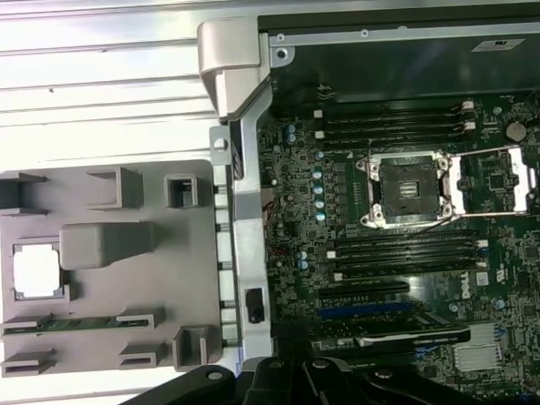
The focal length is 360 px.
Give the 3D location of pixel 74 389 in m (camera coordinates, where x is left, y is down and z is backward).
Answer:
(0.200, 0.191, -0.363)

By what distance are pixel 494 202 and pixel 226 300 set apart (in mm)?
292

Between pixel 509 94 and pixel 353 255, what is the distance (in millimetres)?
231

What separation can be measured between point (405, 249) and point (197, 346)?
22.7 cm

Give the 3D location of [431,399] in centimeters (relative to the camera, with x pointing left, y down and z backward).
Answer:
(-4.3, 5.3, -9.5)

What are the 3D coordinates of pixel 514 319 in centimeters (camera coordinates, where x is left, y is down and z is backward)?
(-24.6, 11.8, -36.0)

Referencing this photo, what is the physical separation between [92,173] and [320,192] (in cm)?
21.7

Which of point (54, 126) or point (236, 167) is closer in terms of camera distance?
point (236, 167)

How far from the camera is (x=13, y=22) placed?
377mm

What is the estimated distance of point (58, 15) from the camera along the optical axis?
14.90 inches

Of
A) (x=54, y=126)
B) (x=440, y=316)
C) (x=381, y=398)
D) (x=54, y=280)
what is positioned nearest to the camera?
(x=381, y=398)

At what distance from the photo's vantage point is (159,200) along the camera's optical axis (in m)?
0.368

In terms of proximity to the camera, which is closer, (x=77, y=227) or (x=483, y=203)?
(x=77, y=227)

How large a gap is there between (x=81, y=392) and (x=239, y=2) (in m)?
0.439

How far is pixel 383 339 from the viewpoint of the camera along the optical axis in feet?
0.937

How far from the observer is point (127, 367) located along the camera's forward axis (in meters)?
0.341

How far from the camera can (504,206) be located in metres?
0.364

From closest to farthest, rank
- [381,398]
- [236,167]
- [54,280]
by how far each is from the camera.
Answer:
[381,398], [236,167], [54,280]

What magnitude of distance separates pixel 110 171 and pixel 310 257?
206 millimetres

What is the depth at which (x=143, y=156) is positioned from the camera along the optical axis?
37.5 cm

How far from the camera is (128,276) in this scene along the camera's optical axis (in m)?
0.364

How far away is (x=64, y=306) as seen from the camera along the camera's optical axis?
361 mm

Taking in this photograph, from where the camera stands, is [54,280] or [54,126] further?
[54,126]
